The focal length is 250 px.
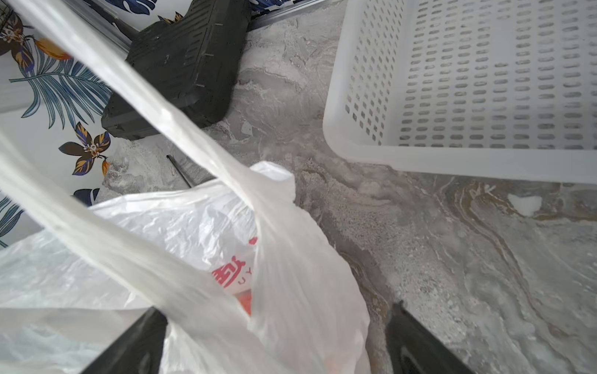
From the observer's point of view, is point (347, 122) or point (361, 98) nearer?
point (347, 122)

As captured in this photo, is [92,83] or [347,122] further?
[92,83]

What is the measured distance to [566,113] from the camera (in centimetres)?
24.3

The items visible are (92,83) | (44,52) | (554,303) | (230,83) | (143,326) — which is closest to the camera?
(143,326)

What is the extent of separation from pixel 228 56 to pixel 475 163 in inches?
16.85

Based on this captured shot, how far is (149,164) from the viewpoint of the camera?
1.752 feet

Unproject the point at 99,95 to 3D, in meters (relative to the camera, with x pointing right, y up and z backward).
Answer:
(-0.561, 0.240, -0.645)

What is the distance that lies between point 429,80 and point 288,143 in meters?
0.192

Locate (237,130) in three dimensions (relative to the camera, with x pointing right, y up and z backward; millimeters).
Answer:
(-112, 95, -434)

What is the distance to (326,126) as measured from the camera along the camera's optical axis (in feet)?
0.731

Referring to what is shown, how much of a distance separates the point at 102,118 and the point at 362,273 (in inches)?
25.48

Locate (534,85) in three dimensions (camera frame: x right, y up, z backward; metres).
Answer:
(0.225, 0.091, -0.257)

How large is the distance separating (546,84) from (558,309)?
0.608 feet

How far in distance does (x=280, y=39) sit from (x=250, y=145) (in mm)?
201

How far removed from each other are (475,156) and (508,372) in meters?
0.162

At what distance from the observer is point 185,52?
0.455 meters

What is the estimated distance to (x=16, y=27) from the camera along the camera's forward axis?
492 millimetres

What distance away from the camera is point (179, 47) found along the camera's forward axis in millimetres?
473

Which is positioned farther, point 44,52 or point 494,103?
point 44,52

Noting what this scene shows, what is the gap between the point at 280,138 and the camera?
38.3 cm

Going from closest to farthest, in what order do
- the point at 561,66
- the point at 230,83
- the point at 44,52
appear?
the point at 561,66 → the point at 230,83 → the point at 44,52

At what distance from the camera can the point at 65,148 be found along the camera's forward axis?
58.7 cm

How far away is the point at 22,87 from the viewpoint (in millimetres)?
510
